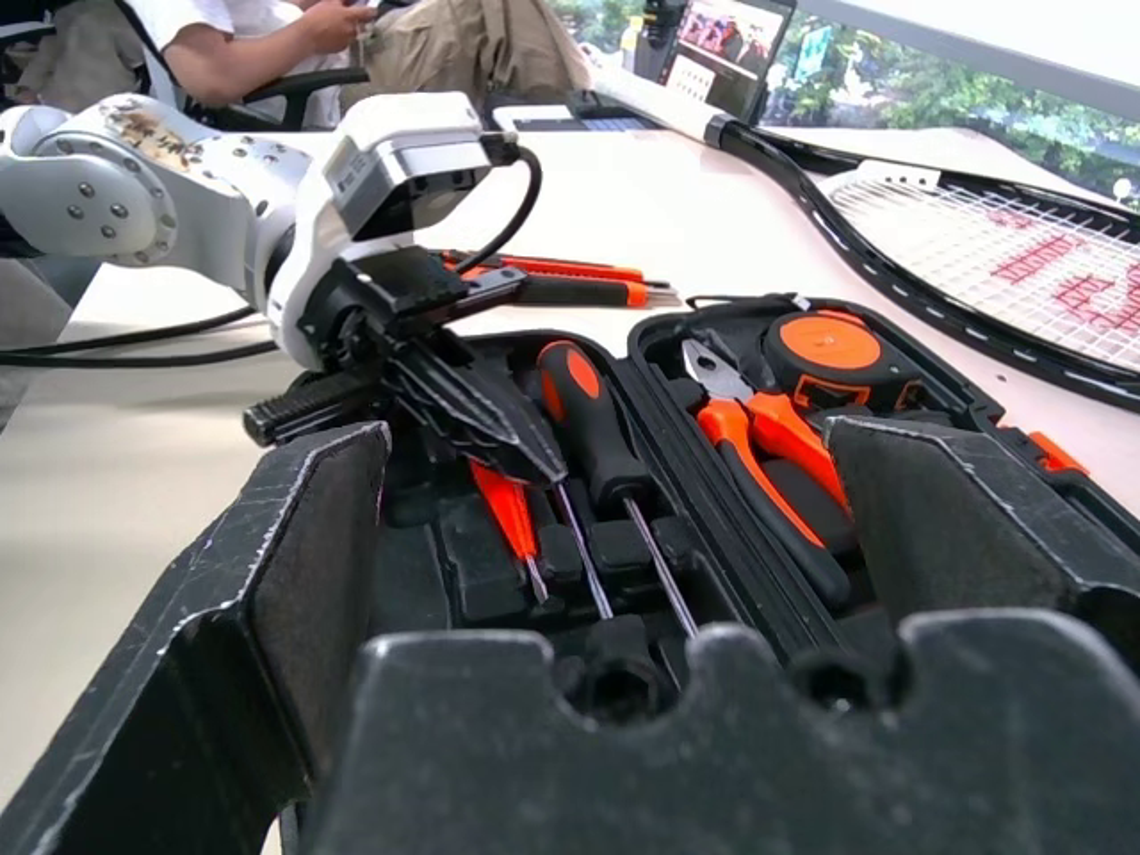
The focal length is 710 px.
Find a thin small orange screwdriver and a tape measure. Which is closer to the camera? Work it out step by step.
Thin small orange screwdriver: at (504, 497), depth ≈ 24.6 cm
Tape measure: at (829, 360), depth ≈ 31.0 cm
Depths: 24.6 < 31.0
Answer: thin small orange screwdriver
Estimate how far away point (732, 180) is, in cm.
57.8
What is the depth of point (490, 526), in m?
0.244
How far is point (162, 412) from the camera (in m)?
0.304
